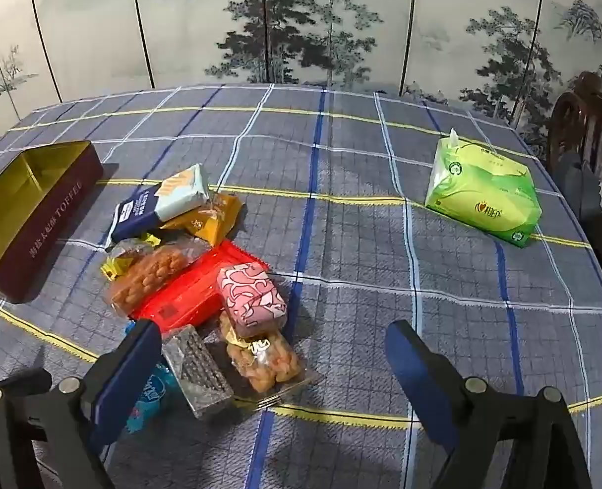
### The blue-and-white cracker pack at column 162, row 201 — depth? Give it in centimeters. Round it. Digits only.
26

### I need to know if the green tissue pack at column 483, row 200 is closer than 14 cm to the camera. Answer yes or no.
No.

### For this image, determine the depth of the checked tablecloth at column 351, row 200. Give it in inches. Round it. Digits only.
13

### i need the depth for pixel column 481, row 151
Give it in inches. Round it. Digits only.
11

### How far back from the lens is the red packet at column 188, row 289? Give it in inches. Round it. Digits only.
9

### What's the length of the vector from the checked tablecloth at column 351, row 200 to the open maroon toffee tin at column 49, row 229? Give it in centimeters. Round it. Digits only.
34

